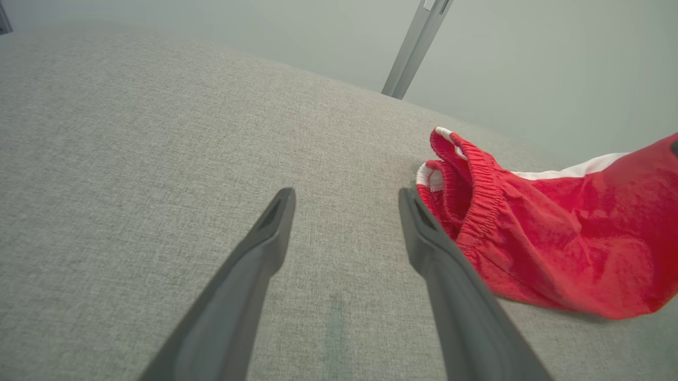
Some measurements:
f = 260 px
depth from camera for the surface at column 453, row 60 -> About 0.630 m.
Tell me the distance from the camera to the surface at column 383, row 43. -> About 0.603 m.
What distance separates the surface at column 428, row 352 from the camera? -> About 0.142 m.
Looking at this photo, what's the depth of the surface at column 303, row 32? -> About 0.584 m.
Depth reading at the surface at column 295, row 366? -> About 0.120 m.
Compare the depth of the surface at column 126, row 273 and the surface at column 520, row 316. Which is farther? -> The surface at column 520, row 316.
